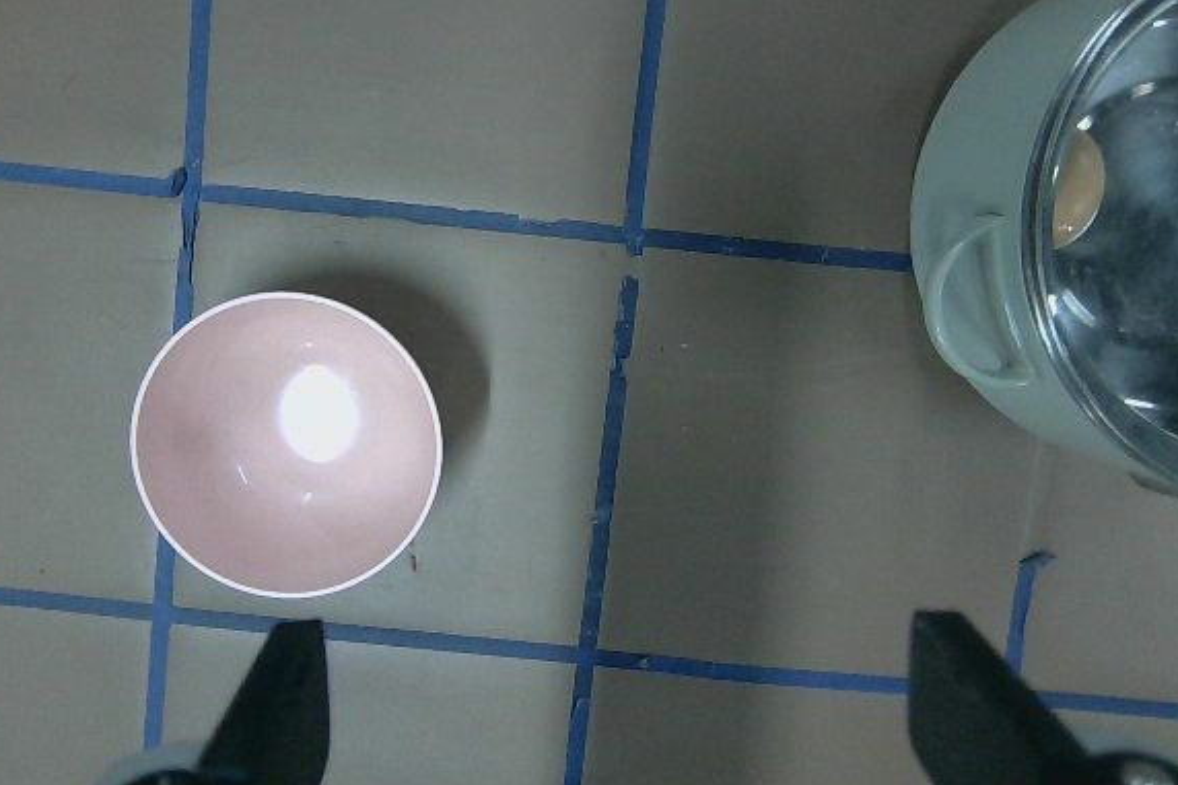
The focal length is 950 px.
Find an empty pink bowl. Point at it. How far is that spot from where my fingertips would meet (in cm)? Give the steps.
Where the fingertips would meet: pixel (611, 640), depth ≈ 16.0 cm
Empty pink bowl: pixel (285, 441), depth ≈ 51.8 cm
Forward = object depth − fingertip depth = 51.8 − 16.0 = 35.8 cm
Right of the fingertips ≈ -14.9 cm
Down from the fingertips ≈ 2.0 cm
Distance = √(forward² + right² + down²) = √(35.8² + (-14.9)² + 2.0²) = 38.8 cm
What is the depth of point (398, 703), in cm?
54.1
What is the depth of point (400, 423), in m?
0.51
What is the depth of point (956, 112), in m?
0.46
